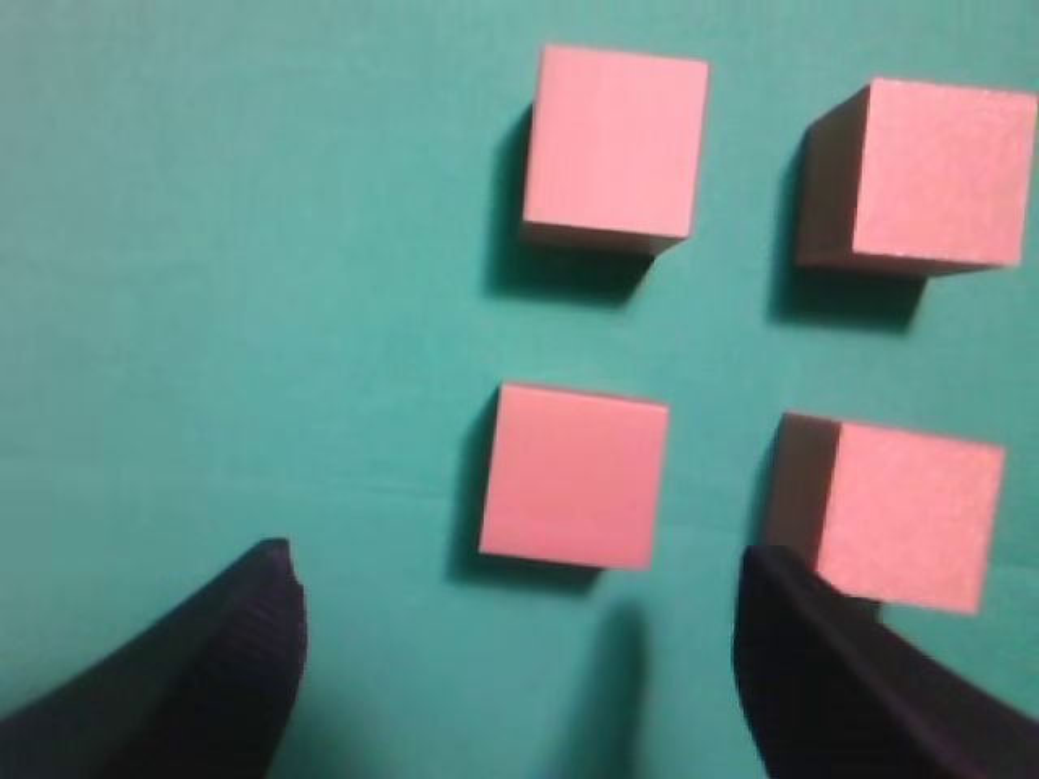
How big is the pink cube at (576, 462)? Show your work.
Physical size ≈ 3.0 cm
Opposite edges: (564, 561), (586, 394)
Apparent size = √((586 − 564)² + (561 − 394)²) = 168 px
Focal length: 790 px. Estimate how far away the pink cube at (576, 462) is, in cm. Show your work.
Distance = focal length × physical size / apparent size = 790 × 3.0 / 168 = 14.1 cm
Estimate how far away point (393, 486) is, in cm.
16.7
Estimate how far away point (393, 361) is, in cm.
16.7
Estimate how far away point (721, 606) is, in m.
0.168
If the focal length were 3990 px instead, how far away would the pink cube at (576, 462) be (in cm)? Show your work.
Distance = focal length × physical size / apparent size = 3990 × 3.0 / 168 = 71.2 cm
